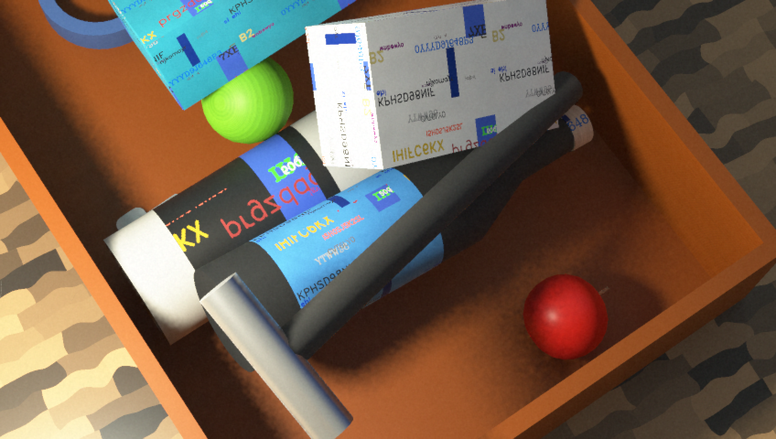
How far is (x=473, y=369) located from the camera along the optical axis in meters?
1.041

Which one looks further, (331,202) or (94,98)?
(94,98)

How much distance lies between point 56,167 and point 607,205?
418mm

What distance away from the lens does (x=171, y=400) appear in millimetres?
912

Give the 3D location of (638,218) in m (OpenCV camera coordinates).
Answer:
(0.189, -0.001, 1.082)

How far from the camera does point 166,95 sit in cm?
110.8

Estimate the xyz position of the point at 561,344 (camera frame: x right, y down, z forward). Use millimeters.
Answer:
(121, 87, 1000)

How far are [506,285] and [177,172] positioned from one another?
0.863ft

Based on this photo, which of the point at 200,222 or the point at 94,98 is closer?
the point at 200,222

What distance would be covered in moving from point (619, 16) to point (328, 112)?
0.316m

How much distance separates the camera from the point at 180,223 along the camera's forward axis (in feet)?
3.225

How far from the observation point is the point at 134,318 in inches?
41.33

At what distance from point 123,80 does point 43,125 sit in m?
0.071

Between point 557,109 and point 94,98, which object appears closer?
point 557,109

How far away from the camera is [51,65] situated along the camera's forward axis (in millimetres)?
1115

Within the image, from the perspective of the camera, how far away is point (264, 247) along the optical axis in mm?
926

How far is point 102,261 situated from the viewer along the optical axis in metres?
1.064
